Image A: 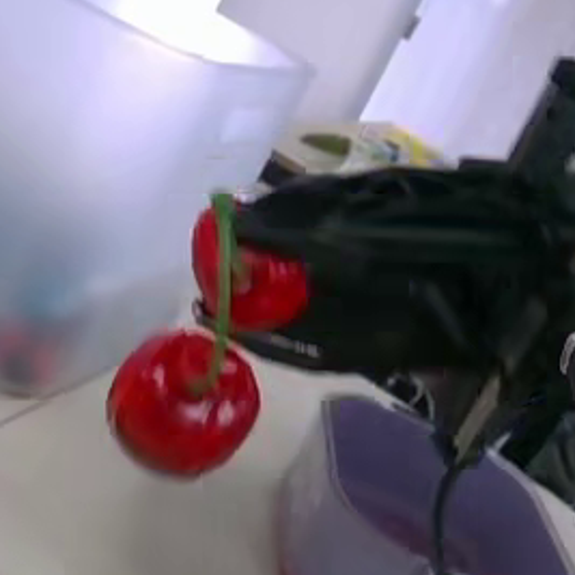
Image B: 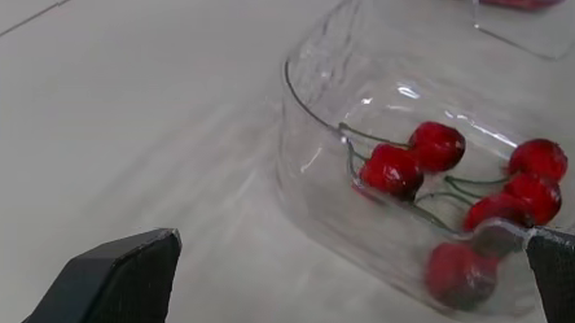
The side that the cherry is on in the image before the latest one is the left.
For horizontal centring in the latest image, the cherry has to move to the left.
